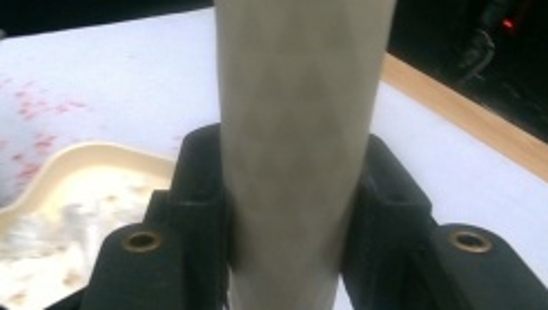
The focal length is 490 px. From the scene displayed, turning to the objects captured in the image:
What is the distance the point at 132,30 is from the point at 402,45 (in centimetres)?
116.0

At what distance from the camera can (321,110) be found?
0.224ft

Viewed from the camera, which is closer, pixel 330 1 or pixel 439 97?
pixel 330 1

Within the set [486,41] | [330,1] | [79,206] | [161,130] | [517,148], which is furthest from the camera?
[486,41]

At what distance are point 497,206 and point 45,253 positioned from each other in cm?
30.2

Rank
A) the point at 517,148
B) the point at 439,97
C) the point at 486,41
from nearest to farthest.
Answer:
the point at 517,148
the point at 439,97
the point at 486,41

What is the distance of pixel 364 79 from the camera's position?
0.069 m

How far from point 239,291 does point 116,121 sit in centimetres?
28.2

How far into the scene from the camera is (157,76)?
410 mm

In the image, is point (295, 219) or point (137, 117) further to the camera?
point (137, 117)

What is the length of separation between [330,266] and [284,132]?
0.105ft

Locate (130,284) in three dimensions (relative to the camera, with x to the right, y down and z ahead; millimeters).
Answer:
(-19, 17, 62)

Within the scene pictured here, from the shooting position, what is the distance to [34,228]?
10.22 inches

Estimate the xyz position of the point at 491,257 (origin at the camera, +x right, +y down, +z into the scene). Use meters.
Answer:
(0.030, 0.014, 0.070)

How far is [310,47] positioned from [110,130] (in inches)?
11.92

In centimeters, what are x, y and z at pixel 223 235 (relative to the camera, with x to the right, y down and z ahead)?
(-0.9, 1.3, 8.1)

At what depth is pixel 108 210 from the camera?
281mm

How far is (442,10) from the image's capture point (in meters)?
1.444

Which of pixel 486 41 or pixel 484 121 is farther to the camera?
pixel 486 41

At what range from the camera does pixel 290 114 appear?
68mm

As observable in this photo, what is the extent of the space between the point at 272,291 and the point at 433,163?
32.1 centimetres

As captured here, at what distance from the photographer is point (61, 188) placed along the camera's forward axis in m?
0.288

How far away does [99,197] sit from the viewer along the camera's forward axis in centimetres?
28.8
